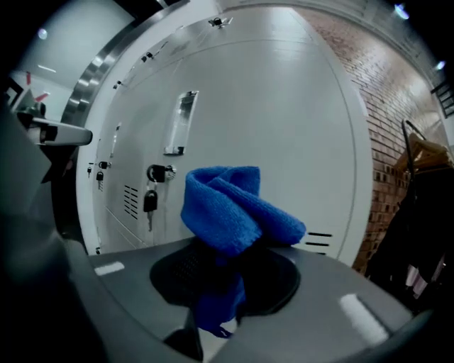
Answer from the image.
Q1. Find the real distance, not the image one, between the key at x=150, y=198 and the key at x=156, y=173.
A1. Roughly 3.4 cm

